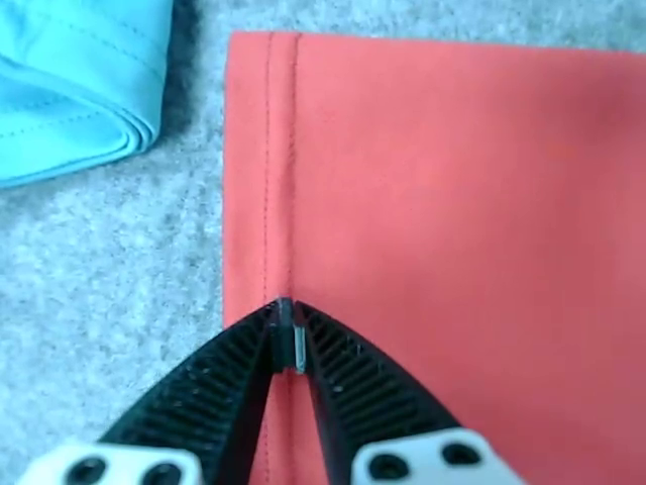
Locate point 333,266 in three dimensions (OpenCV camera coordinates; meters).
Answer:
(0.006, 0.008, 0.128)

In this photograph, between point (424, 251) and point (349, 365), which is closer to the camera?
point (349, 365)

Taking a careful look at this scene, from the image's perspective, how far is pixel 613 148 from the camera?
12.2cm

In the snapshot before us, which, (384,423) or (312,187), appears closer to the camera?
(384,423)

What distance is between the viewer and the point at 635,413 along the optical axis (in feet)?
0.417

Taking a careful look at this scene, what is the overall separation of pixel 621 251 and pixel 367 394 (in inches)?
3.34

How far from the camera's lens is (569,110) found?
0.401 ft

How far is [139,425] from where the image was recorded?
3.23 inches

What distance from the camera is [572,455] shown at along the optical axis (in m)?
0.128

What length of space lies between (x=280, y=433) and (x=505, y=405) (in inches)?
2.48

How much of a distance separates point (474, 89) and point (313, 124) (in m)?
0.044

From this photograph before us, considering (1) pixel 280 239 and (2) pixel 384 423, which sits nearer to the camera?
(2) pixel 384 423

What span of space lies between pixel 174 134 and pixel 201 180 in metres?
0.015

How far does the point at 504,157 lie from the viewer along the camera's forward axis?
124 millimetres

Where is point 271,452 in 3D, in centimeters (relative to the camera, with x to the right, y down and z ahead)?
(-1.1, 6.0, 12.8)

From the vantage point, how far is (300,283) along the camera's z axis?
0.129m

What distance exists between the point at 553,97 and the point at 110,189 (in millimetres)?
125

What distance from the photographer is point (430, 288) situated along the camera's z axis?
127 millimetres

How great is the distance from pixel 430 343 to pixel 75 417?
4.17 inches

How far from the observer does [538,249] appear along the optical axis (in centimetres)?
12.5

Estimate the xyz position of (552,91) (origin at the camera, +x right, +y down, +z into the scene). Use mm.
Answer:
(64, -39, 122)
